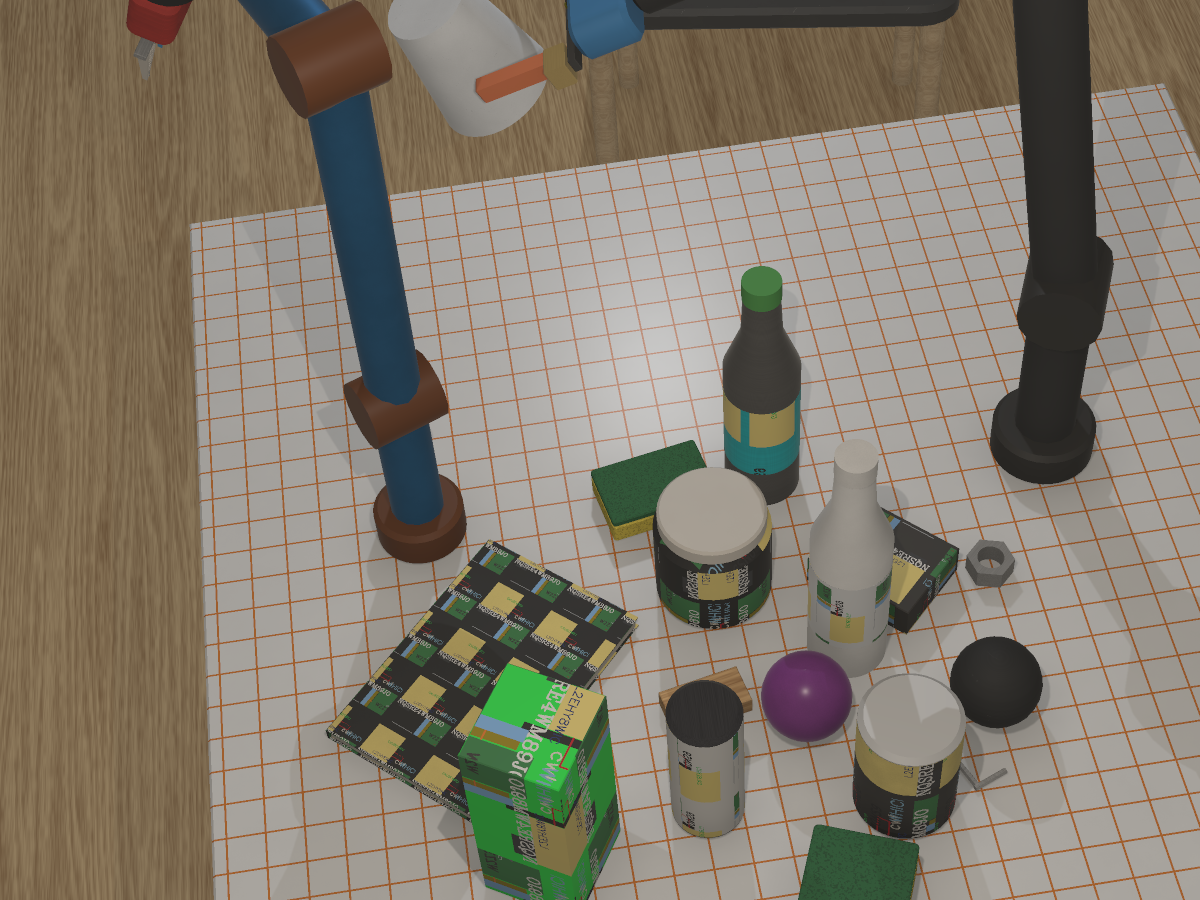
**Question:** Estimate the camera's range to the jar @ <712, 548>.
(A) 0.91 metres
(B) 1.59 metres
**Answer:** B

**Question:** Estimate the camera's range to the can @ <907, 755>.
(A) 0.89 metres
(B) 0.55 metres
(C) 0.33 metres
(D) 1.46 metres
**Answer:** D

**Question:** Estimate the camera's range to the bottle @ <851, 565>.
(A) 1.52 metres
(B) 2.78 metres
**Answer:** A

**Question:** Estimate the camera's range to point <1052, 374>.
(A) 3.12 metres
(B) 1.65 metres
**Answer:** B

